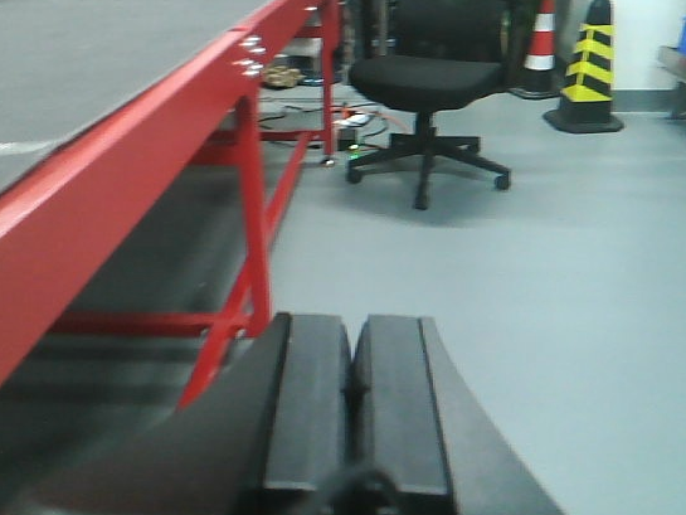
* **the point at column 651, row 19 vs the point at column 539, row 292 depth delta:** 121 cm
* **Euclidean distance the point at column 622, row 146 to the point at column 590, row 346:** 157 cm
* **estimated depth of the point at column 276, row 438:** 9 cm
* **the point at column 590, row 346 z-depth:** 154 cm
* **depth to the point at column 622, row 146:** 279 cm
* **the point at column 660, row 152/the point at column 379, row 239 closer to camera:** The point at column 379, row 239
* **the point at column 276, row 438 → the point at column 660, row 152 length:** 298 cm
